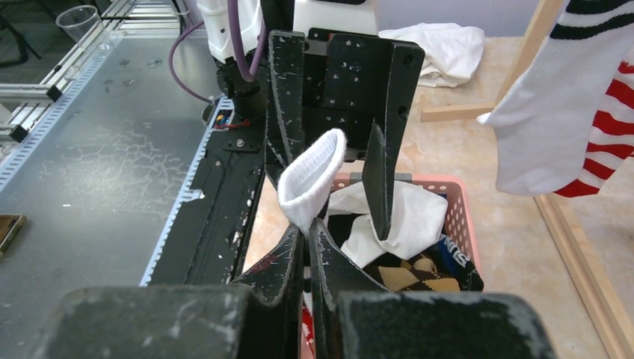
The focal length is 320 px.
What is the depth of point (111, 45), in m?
0.816
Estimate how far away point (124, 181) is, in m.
0.561
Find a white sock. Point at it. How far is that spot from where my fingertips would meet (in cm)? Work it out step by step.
Where the fingertips would meet: at (308, 226), depth ~ 14.9 cm
White sock: at (309, 173), depth ~ 14.5 cm
Ahead = object depth - fingertip depth = 14.5 - 14.9 = -0.4 cm
Right of the fingertips ~ 0.0 cm
Down from the fingertips ~ -2.4 cm
Distance = sqrt(ahead**2 + right**2 + down**2) = sqrt((-0.4)**2 + 0.0**2 + (-2.4)**2) = 2.4 cm
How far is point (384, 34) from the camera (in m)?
0.655
